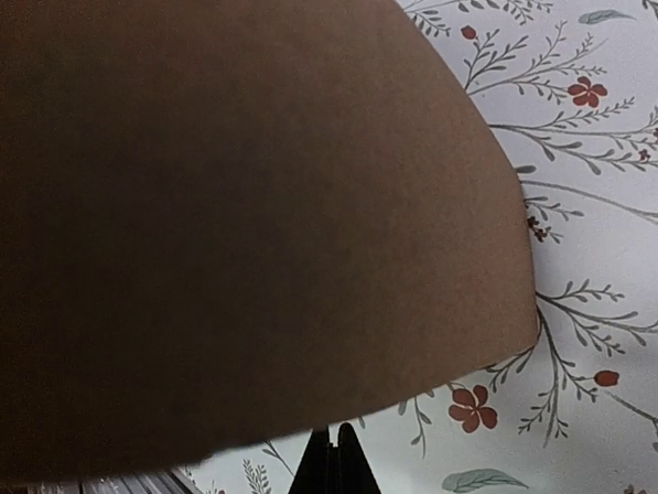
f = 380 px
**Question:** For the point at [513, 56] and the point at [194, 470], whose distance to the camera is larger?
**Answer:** The point at [194, 470].

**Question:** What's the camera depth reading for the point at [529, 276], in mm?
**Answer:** 110 millimeters.

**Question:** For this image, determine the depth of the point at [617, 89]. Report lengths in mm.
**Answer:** 100 millimeters.

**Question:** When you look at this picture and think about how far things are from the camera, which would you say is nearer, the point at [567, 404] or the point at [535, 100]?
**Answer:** The point at [567, 404].

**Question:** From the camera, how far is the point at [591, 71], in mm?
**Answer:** 107 millimeters.

